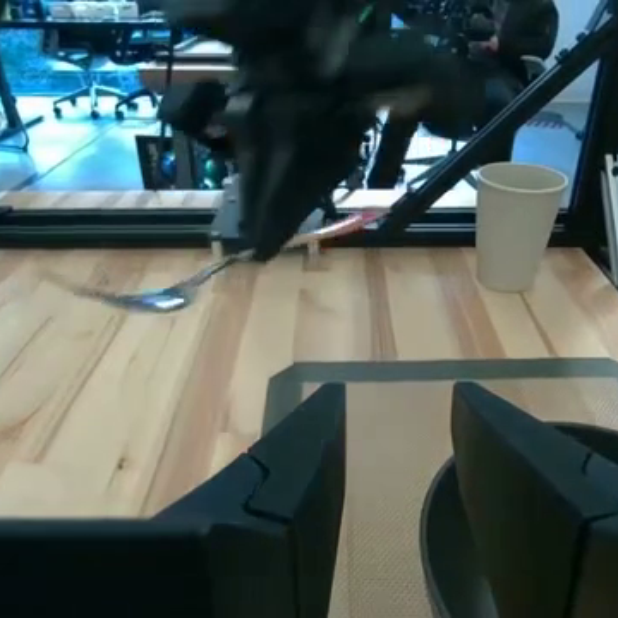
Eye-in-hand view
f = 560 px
how much left or right till im lined up with the black bowl at (x=442, y=514)
In mm, please.
Answer: 30 millimetres right
From the wrist camera's point of view, how high or low is the black bowl at (x=442, y=514) relative to the gripper's aim? In mm, please.
Answer: 117 millimetres down
How far forward, along the gripper's axis, is the black bowl at (x=442, y=514) from the tips of the jaws? In mm, please.
Answer: ~110 millimetres
